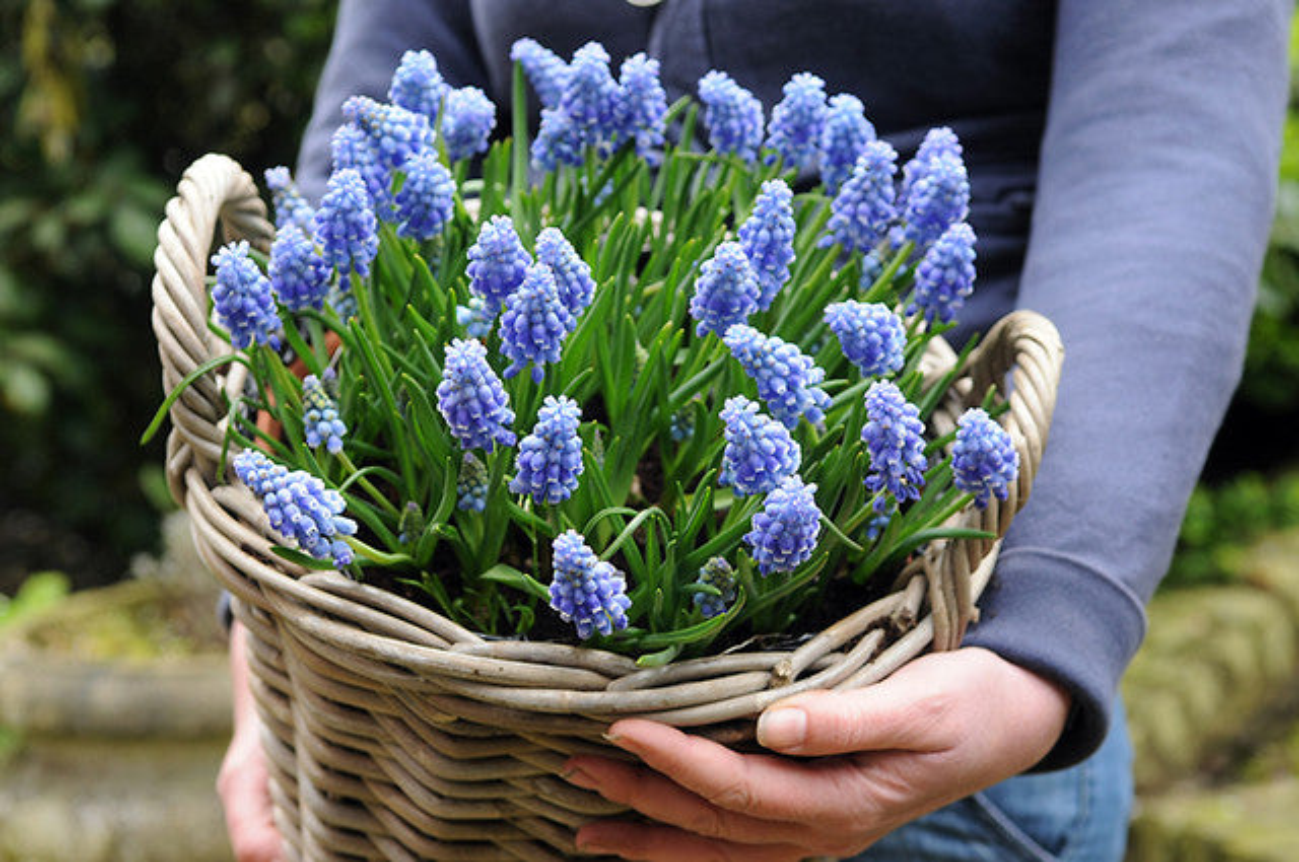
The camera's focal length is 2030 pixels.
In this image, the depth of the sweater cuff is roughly 28 in.
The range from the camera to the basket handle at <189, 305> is 27 in.
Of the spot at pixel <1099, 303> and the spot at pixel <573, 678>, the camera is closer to the spot at pixel <573, 678>.
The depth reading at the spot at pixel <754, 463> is 24 in.
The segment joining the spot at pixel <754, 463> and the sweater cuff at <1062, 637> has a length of 7 in.
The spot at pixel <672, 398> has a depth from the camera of 27 in.
